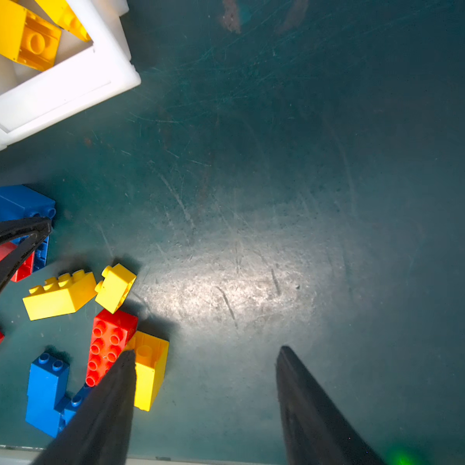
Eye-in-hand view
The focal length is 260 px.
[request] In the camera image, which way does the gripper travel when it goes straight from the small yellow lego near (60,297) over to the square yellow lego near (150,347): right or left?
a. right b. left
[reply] a
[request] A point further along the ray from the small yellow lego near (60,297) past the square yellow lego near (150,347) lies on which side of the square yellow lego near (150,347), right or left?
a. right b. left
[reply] a
